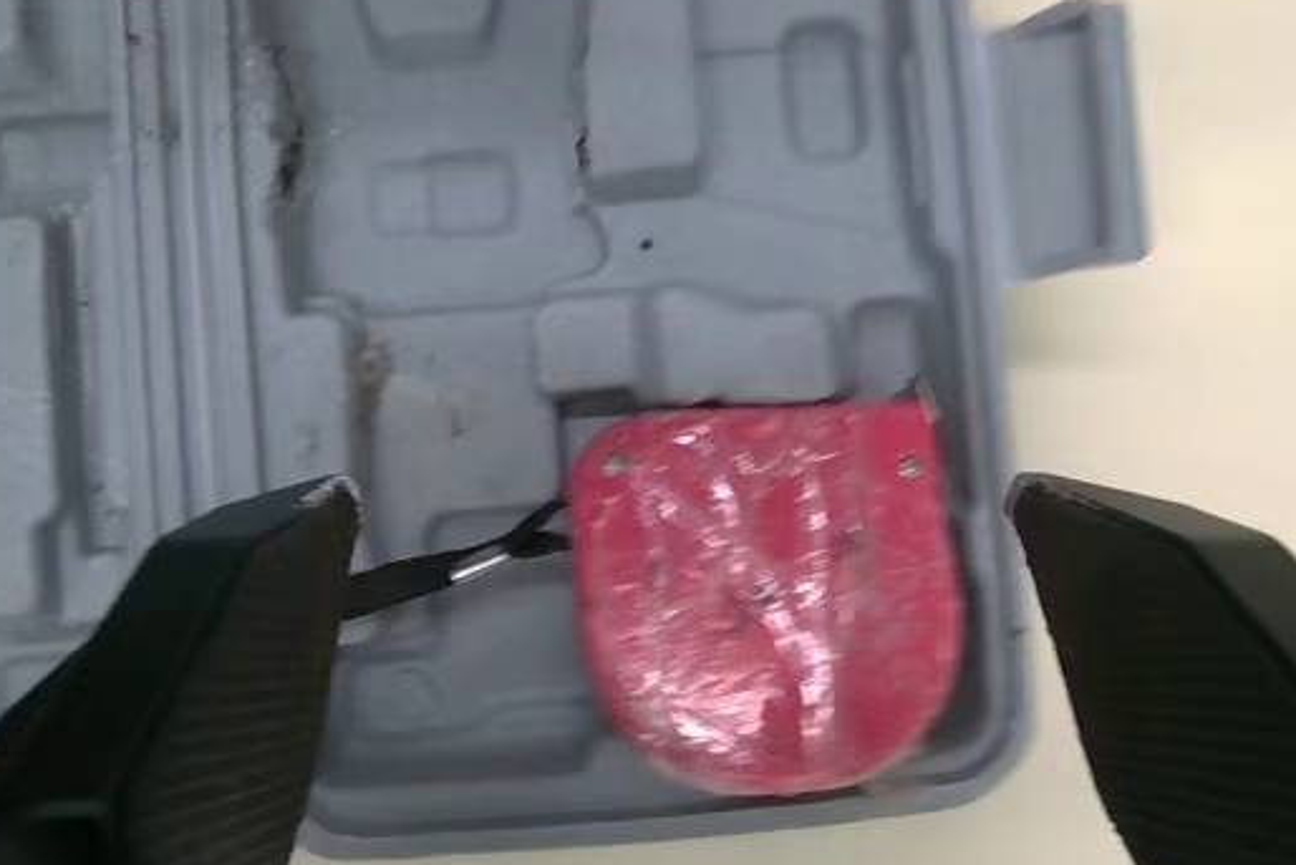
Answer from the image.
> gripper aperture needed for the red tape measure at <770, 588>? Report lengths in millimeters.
around 56 mm
